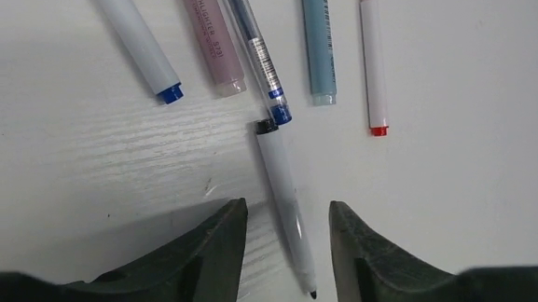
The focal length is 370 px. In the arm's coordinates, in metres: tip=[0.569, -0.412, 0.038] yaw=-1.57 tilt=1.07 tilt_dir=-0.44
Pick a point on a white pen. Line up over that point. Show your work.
White pen: at (369, 7)
Spot straight below the gripper: (269, 204)
Error right in the image ≈ 0.056 m
Error up in the image ≈ 0.100 m
Image right, in the arm's axes = (cos(yaw), sin(yaw)) = (cos(-1.57), sin(-1.57)) = (0.001, -1.000)
Image up, in the arm's axes = (-sin(yaw), cos(yaw)) = (1.000, 0.001)
Move = error right * image right + error up * image up = 0.056 * (0.001, -1.000) + 0.100 * (1.000, 0.001) = (0.100, -0.056) m
Goal = tip + move = (0.569, -0.412) + (0.100, -0.056) = (0.669, -0.468) m
Length of the move = sqrt(0.100^2 + (-0.056)^2) = 0.115 m
Lined up before moving (within 0.02 m)? 0.115 >= 0.02, so no
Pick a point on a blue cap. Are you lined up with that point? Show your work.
Blue cap: at (171, 95)
Spot straight below the gripper: (269, 204)
Error right in the image ≈ -0.045 m
Error up in the image ≈ 0.041 m
Image right, in the arm's axes = (cos(yaw), sin(yaw)) = (cos(-1.57), sin(-1.57)) = (0.001, -1.000)
Image up, in the arm's axes = (-sin(yaw), cos(yaw)) = (1.000, 0.001)
Move = error right * image right + error up * image up = -0.045 * (0.001, -1.000) + 0.041 * (1.000, 0.001) = (0.041, 0.045) m
Goal = tip + move = (0.569, -0.412) + (0.041, 0.045) = (0.610, -0.367) m
Length of the move = sqrt(0.041^2 + 0.045^2) = 0.061 m
Lined up (within 0.02 m)? 0.061 >= 0.02, so no
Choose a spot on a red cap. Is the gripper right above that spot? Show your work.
Red cap: at (378, 130)
Spot straight below the gripper: (269, 204)
Error right in the image ≈ 0.065 m
Error up in the image ≈ 0.037 m
Image right, in the arm's axes = (cos(yaw), sin(yaw)) = (cos(-1.57), sin(-1.57)) = (0.001, -1.000)
Image up, in the arm's axes = (-sin(yaw), cos(yaw)) = (1.000, 0.001)
Move = error right * image right + error up * image up = 0.065 * (0.001, -1.000) + 0.037 * (1.000, 0.001) = (0.037, -0.065) m
Goal = tip + move = (0.569, -0.412) + (0.037, -0.065) = (0.606, -0.477) m
Length of the move = sqrt(0.037^2 + (-0.065)^2) = 0.075 m
Lined up (within 0.02 m)? 0.075 >= 0.02, so no
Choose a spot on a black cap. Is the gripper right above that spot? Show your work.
Black cap: at (266, 126)
Spot straight below the gripper: (269, 204)
Error right in the image ≈ -0.004 m
Error up in the image ≈ 0.034 m
Image right, in the arm's axes = (cos(yaw), sin(yaw)) = (cos(-1.57), sin(-1.57)) = (0.001, -1.000)
Image up, in the arm's axes = (-sin(yaw), cos(yaw)) = (1.000, 0.001)
Move = error right * image right + error up * image up = -0.004 * (0.001, -1.000) + 0.034 * (1.000, 0.001) = (0.034, 0.004) m
Goal = tip + move = (0.569, -0.412) + (0.034, 0.004) = (0.603, -0.408) m
Length of the move = sqrt(0.034^2 + 0.004^2) = 0.034 m
Lined up (within 0.02 m)? 0.034 >= 0.02, so no
